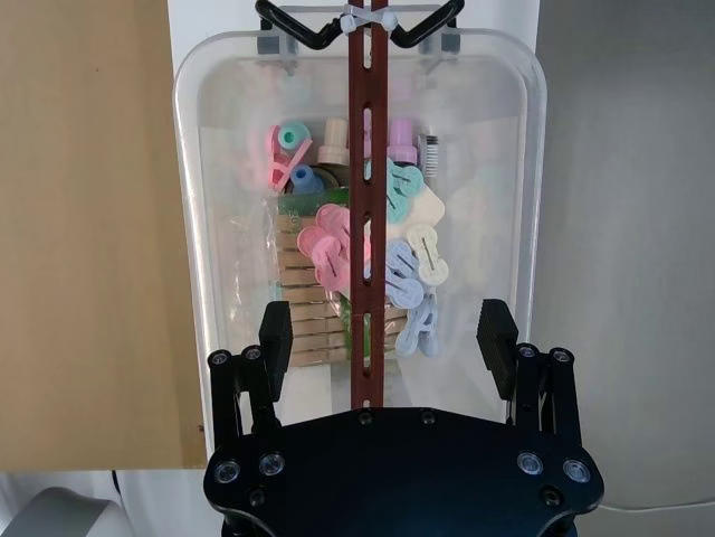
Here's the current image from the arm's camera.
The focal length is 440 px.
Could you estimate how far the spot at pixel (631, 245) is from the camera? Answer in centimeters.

110.0 cm.

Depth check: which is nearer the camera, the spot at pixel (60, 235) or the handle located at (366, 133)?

The handle located at (366, 133).

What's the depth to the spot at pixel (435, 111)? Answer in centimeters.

36.6 cm.

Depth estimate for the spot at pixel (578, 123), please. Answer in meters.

0.998 m.

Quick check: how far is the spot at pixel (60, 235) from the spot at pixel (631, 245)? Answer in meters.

1.196 m.

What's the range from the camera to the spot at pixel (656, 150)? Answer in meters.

1.033 m.

